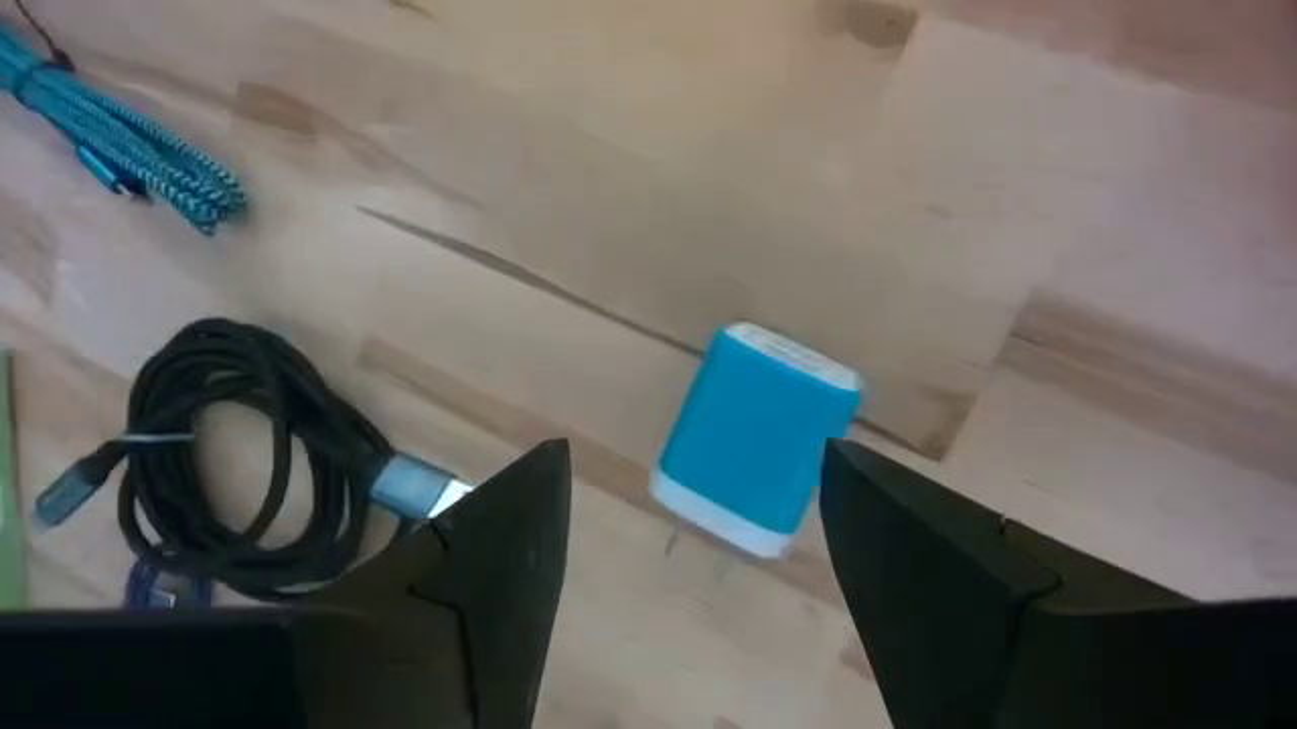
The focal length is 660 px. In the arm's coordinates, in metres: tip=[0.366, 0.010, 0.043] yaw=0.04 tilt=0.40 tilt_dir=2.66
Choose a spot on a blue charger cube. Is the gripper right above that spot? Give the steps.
Blue charger cube: pixel (773, 401)
Going straight down, the gripper lands at: (756, 417)
Offset right in the picture ≈ 0.004 m
Offset up in the picture ≈ 0.004 m
Picture right, in the arm's axes = (cos(yaw), sin(yaw)) = (cos(0.04), sin(0.04)) = (0.999, 0.040)
Picture up, in the arm's axes = (-sin(yaw), cos(yaw)) = (-0.040, 0.999)
Move = offset right × picture right + offset up × picture up = 0.004 × (0.999, 0.040) + 0.004 × (-0.040, 0.999) = (0.004, 0.004) m
Goal = tip + move = (0.366, 0.010) + (0.004, 0.004) = (0.370, 0.014) m
Distance to move = √(0.004² + 0.004²) = 0.006 m
Lined up (within 0.02 m)? 0.006 < 0.02, so yes
